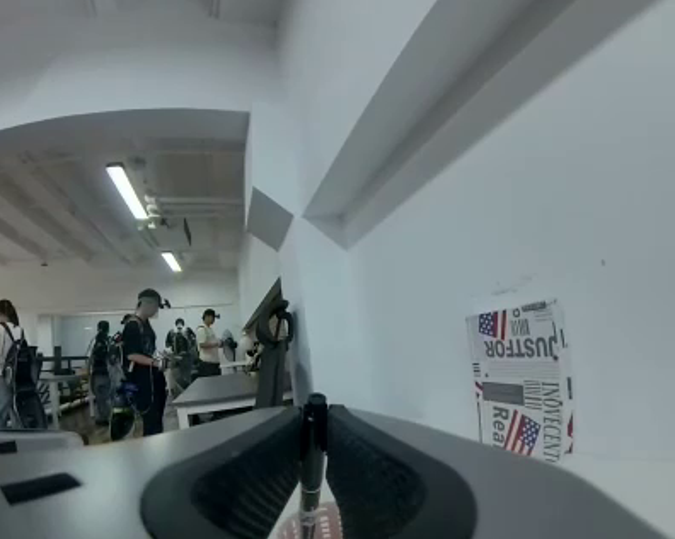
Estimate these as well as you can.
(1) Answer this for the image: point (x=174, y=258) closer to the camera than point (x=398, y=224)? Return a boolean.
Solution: false
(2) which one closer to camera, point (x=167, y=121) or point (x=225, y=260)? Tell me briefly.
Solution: Looks like point (x=167, y=121).
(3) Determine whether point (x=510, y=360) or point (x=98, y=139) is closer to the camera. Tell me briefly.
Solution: Should be point (x=510, y=360).
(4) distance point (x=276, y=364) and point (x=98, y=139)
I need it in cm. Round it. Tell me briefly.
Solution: About 156cm, straight-line.
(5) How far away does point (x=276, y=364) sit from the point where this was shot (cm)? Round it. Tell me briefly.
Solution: About 74cm.
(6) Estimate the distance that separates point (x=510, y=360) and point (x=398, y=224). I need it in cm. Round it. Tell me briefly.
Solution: Close to 45cm.
